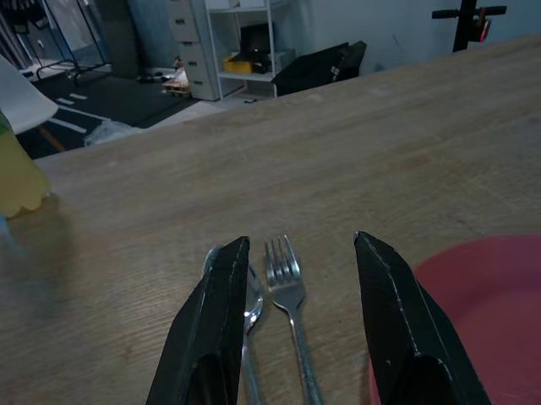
A string stretched from the spot at pixel column 504, row 386 to the spot at pixel column 175, row 341 would measure 165 mm.
The distance between the lens and the spot at pixel column 504, row 386 is 160 mm.
From the camera's viewpoint, the closer of the spot at pixel column 257, row 105 and the spot at pixel column 400, row 167 is the spot at pixel column 400, row 167.
The estimated depth of the spot at pixel column 175, row 341 from the camera is 70 mm.
The distance separating the spot at pixel column 257, row 105 and the spot at pixel column 400, row 167 is roughly 237 mm.
The spot at pixel column 291, row 344 has a depth from the camera of 196 mm.
The actual distance between the spot at pixel column 233, row 196 and the spot at pixel column 291, row 344 is close to 157 mm.
